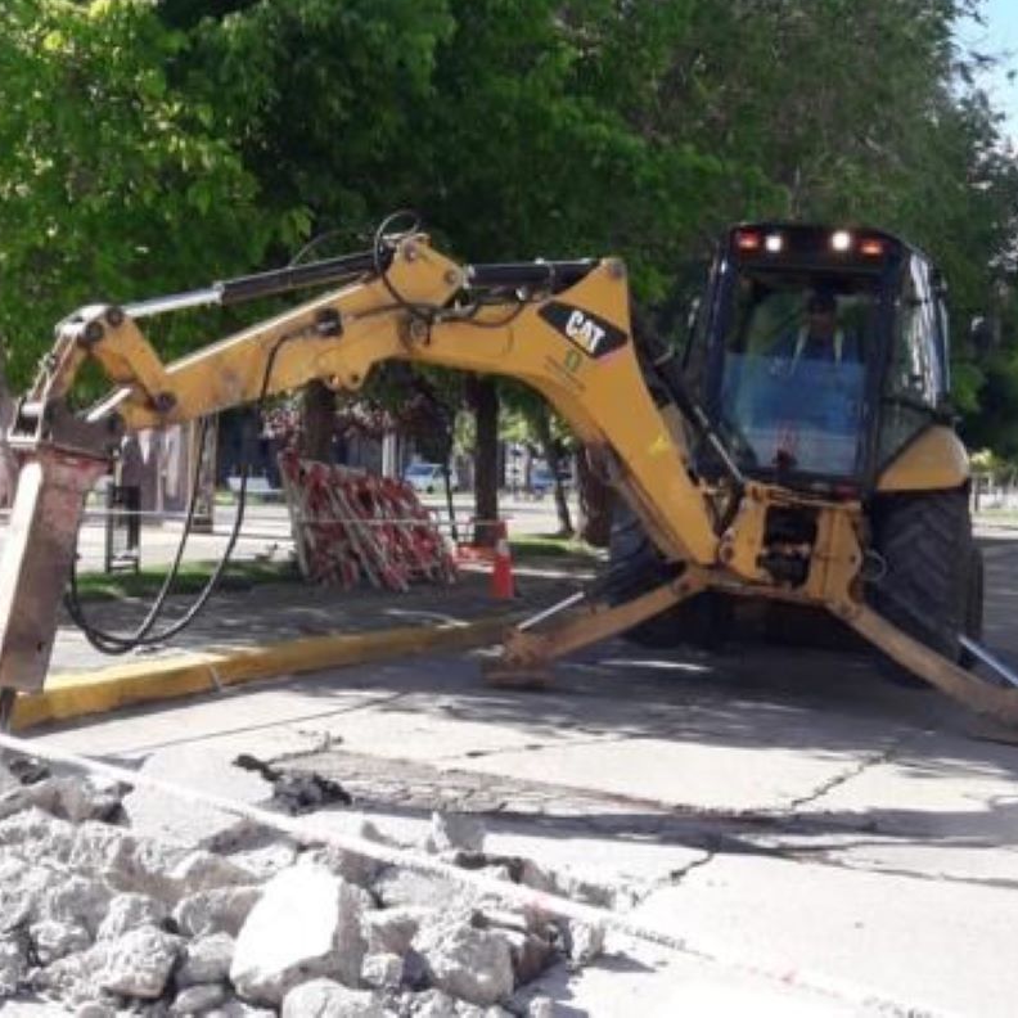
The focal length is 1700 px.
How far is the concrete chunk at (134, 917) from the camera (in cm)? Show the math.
Edge pixels: (95, 933), (166, 913)
True size ≈ 23.6 cm
Apparent size = √((166 - 95)² + (933 - 913)²) = 74 px
Distance = focal length · true size / apparent size = 1700 · 23.6 / 74 = 542.2 cm
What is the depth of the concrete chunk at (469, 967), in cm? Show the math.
Edge pixels: (411, 948), (511, 948)
True size ≈ 30.2 cm
Apparent size = 511 - 411 = 100 px
Distance = focal length · true size / apparent size = 1700 · 30.2 / 100 = 513.4 cm
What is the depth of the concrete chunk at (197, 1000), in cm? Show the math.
Edge pixels: (170, 1004), (226, 998)
True size ≈ 17.0 cm
Apparent size = √((226 - 170)² + (1004 - 998)²) = 56 px
Distance = focal length · true size / apparent size = 1700 · 17.0 / 56 = 516.1 cm
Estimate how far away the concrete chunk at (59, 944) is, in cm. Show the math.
Edge pixels: (29, 942), (92, 942)
True size ≈ 20.2 cm
Apparent size = 92 - 29 = 63 px
Distance = focal length · true size / apparent size = 1700 · 20.2 / 63 = 545.1 cm
